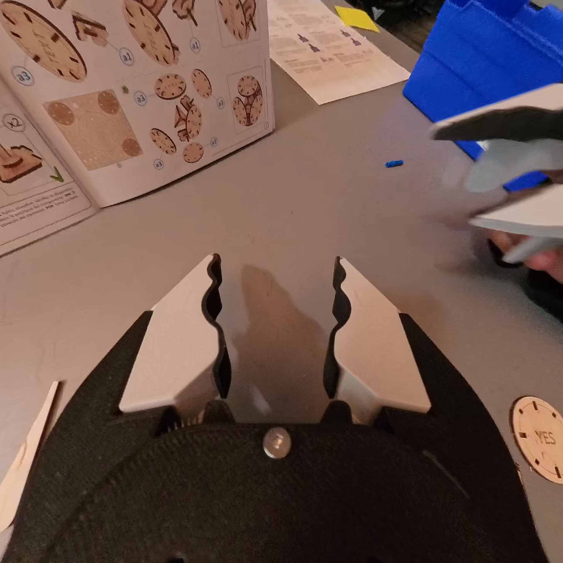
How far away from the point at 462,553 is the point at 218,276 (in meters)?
0.110

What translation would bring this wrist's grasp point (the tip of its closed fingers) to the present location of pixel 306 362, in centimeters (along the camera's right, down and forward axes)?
(1.7, 7.0, 1.0)

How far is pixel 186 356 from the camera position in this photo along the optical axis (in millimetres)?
73

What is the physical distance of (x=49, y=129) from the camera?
0.137 metres

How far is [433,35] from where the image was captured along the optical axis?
0.290 m

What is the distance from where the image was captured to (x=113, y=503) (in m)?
0.042

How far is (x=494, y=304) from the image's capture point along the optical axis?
220 mm

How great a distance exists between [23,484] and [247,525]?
14.6 cm

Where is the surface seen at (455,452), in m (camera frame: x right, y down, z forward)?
(0.039, 0.038, 0.052)

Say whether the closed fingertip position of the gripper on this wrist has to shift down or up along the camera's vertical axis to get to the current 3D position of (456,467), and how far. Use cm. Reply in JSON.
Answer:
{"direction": "down", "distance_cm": 5.4}

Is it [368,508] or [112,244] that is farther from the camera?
[112,244]

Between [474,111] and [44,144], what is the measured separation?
233 millimetres

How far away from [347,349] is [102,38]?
20.4cm

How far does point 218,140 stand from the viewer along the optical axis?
21.0 cm

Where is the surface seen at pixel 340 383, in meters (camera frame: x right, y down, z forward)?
(0.018, 0.031, 0.071)

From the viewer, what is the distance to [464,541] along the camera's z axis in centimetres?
3.8

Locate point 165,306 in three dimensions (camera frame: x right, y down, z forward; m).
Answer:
(-0.046, 0.010, 0.093)

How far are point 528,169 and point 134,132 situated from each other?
257mm

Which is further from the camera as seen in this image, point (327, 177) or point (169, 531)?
point (327, 177)

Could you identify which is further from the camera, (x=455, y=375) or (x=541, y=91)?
(x=541, y=91)

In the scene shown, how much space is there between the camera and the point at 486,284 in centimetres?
22.8

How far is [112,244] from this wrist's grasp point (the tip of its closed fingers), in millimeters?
122

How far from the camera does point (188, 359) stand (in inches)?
2.85

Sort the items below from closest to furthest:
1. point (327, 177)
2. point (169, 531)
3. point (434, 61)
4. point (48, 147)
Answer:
point (169, 531)
point (48, 147)
point (327, 177)
point (434, 61)

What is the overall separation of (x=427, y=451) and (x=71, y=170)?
0.226 meters

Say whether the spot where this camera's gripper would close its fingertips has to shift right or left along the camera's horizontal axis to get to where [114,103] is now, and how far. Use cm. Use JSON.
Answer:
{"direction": "left", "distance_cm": 10.5}

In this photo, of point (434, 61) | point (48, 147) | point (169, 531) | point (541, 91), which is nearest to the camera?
point (169, 531)
